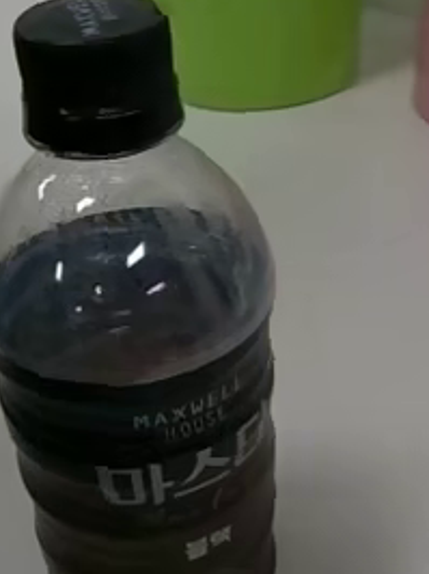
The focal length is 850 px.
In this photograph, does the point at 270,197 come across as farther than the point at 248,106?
No

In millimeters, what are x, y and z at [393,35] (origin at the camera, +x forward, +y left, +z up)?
(639, -134, 188)

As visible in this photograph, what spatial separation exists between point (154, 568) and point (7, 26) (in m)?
0.575

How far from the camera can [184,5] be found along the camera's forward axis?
51.2cm

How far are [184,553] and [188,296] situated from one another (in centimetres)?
7.3

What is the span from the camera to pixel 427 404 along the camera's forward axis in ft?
1.072

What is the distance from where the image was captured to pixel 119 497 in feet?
0.630

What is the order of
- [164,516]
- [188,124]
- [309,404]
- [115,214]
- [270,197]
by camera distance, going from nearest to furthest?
[115,214] < [164,516] < [309,404] < [270,197] < [188,124]

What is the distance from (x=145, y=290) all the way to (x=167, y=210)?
0.017 metres

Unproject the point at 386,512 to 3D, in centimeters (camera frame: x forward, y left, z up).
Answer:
(28.6, -5.8, -7.6)

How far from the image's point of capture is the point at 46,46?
0.493ft

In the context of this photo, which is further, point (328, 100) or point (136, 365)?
point (328, 100)

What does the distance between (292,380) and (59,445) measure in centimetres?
16.8

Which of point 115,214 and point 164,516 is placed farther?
point 164,516

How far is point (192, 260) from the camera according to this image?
0.173m

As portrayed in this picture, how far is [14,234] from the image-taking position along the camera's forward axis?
17.5 cm

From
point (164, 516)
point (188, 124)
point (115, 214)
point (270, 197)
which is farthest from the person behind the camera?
point (188, 124)

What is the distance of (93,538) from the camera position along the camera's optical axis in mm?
204

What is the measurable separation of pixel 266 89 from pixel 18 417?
1.257ft

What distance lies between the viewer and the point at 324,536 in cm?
28.0

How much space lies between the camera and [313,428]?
1.048 ft

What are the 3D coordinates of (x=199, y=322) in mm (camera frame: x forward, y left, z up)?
(174, 3, -7)

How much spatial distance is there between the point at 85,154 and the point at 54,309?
32mm
